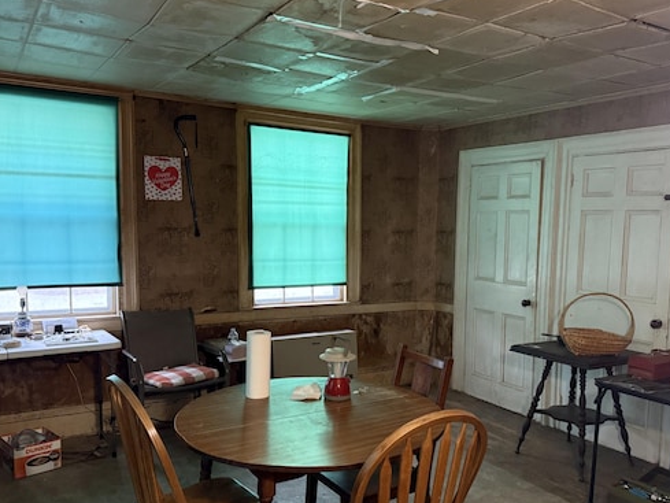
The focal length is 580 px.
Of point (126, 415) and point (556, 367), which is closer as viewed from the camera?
point (126, 415)

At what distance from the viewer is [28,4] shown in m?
2.61

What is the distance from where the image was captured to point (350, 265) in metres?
5.24

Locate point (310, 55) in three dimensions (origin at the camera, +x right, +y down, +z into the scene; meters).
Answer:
(-0.13, -1.06, 3.21)

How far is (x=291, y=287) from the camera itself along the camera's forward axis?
4979mm

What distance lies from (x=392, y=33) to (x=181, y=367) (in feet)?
8.43

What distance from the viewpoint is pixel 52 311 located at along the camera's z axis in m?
4.15

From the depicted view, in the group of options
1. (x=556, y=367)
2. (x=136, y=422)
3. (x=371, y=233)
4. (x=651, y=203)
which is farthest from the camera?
(x=371, y=233)

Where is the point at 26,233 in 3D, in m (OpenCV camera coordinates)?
(-2.03, -0.11, 4.00)

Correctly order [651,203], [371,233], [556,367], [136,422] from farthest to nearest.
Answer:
[371,233], [556,367], [651,203], [136,422]

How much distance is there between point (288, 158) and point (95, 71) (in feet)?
5.36

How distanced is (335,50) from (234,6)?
0.70 metres

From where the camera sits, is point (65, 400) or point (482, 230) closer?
point (65, 400)

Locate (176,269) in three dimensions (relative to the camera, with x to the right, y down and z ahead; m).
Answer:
(-1.18, 0.14, 4.44)

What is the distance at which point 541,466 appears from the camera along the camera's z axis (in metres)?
3.63

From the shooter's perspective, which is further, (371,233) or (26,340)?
(371,233)

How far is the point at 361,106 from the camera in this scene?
4.55 m

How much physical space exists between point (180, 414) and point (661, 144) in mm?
3289

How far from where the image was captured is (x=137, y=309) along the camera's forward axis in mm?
4311

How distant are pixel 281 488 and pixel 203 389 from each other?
39.4 inches

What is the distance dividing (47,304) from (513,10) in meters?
3.51

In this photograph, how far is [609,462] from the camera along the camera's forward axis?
3.69 meters

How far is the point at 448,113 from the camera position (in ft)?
15.5
